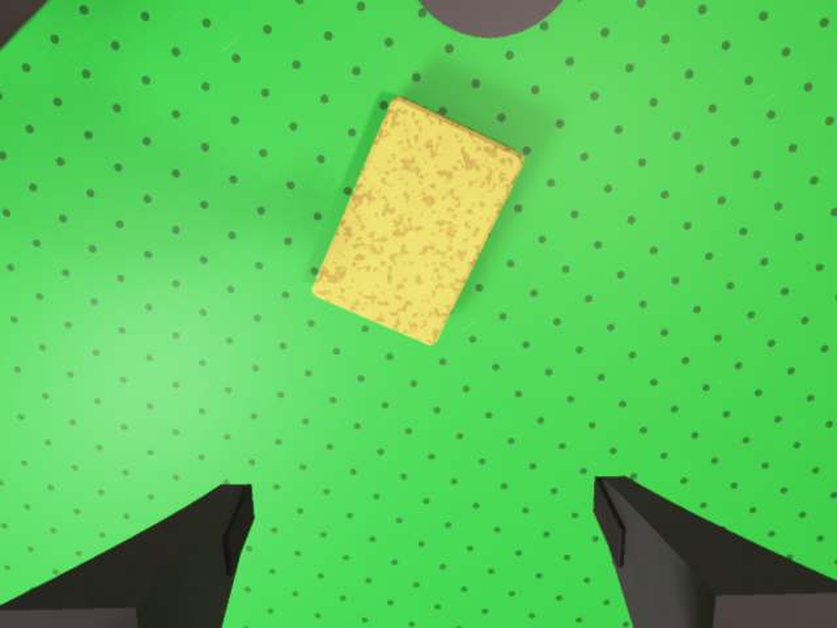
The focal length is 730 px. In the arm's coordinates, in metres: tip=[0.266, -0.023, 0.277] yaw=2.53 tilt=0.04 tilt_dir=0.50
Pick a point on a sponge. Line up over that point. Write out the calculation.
Sponge: pixel (416, 220)
Spot straight below the gripper: (426, 237)
Gap right in the picture ≈ -0.005 m
Gap up in the picture ≈ 0.009 m
Picture right, in the arm's axes = (cos(yaw), sin(yaw)) = (cos(2.53), sin(2.53)) = (-0.819, 0.574)
Picture up, in the arm's axes = (-sin(yaw), cos(yaw)) = (-0.574, -0.819)
Move = gap right · picture right + gap up · picture up = -0.005 · (-0.819, 0.574) + 0.009 · (-0.574, -0.819) = (-0.001, -0.010) m
Target = tip + move = (0.266, -0.023) + (-0.001, -0.010) = (0.265, -0.033) m
Distance to move = √((-0.001)² + (-0.010)²) = 0.010 m
Lined up already (within 0.02 m)? 0.010 < 0.02, so yes
